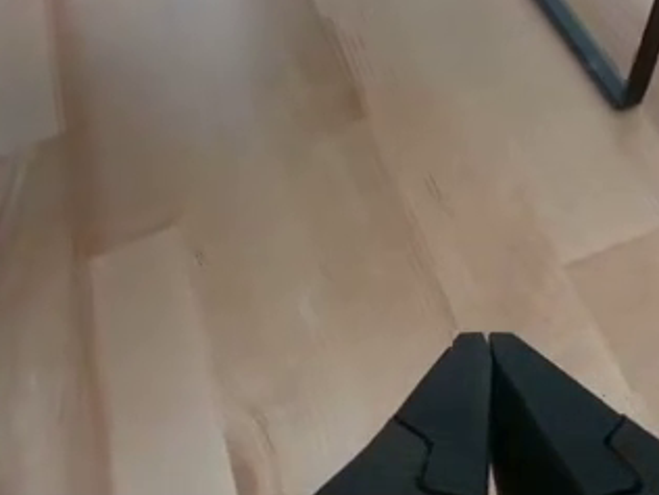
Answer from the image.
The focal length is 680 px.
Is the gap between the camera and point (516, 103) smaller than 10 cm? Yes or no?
No
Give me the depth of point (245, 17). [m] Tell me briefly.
Point (245, 17) lies at roughly 0.368 m from the camera.
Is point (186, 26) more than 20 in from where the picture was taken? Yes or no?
No
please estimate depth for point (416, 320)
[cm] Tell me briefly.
The camera sees point (416, 320) at a depth of 25.6 cm.
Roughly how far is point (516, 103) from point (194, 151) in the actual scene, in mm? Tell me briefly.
The Euclidean distance from point (516, 103) to point (194, 151) measures 149 mm.
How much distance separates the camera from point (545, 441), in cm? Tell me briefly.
The distance from the camera to point (545, 441) is 6.9 cm.
